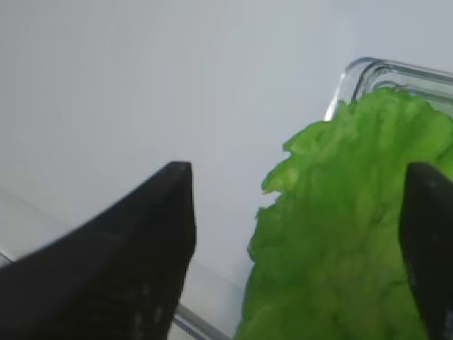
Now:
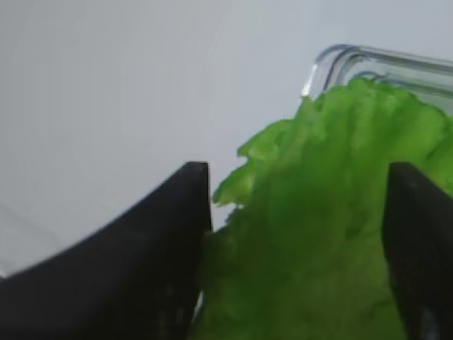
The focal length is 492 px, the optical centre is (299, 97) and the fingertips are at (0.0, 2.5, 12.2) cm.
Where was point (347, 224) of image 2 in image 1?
[370, 214]
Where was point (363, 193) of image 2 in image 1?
[384, 188]
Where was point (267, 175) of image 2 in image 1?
[308, 167]
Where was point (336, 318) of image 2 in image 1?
[362, 292]
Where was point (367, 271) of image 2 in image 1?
[386, 255]
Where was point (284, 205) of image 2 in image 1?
[322, 193]
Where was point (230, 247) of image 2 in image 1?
[277, 224]
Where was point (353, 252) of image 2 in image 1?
[375, 238]
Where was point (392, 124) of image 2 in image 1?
[411, 128]
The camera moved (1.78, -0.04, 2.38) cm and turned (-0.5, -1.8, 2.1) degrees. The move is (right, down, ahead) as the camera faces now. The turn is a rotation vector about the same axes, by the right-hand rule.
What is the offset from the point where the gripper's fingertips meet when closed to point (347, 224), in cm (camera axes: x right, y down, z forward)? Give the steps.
Same point in image 1: (370, 214)
Lens distortion: small
Without the rotation = (370, 214) rotated by (0.5, 1.8, -2.1) degrees = (390, 207)
Parallax in x = 390 − 347 = 43 px
Pixels from centre = 390 − 299 = 91 px
Depth = (focal length × move right − pixels from centre × move ahead) / parallax = (492 × 1.78 − 91 × 2.38) / 43 = (875.76 − 216.58) / 43 = 659.18 / 43 = 15.3 cm
Right of the camera = (x − centre x) × depth / focal length = (347 − 299) × 15.3 / 492 = 1.5 cm
Down from the camera = (y − centre y) × depth / focal length = (224 − 97) × 15.3 / 492 = 3.9 cm
From the fingertips = (right, down, depth) − fingertips = (1.5, 3.9, 15.3) − (0.0, 2.5, 12.2) = (1.5, 1.4, 3.1) cm
If I closed now, would that point be between the fingertips? no
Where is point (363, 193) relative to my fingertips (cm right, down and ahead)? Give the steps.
Same point in image 1: (384, 188)
Lens distortion: small
Without the rotation = (384, 188) rotated by (0.5, 1.8, -2.1) degrees = (403, 181)
Parallax in x = 403 − 363 = 40 px
Pixels from centre = 403 − 299 = 104 px
Depth = (focal length × move right − pixels from centre × move ahead) / parallax = (492 × 1.78 − 104 × 2.38) / 40 = (875.76 − 247.52) / 40 = 628.24 / 40 = 15.7 cm
Right of the camera = (x − centre x) × depth / focal length = (363 − 299) × 15.7 / 492 = 2.0 cm
Down from the camera = (y − centre y) × depth / focal length = (193 − 97) × 15.7 / 492 = 3.1 cm
From the fingertips = (right, down, depth) − fingertips = (2.0, 3.1, 15.7) − (0.0, 2.5, 12.2) = (2.0, 0.6, 3.5) cm
If I closed now, would that point be between the fingertips? no
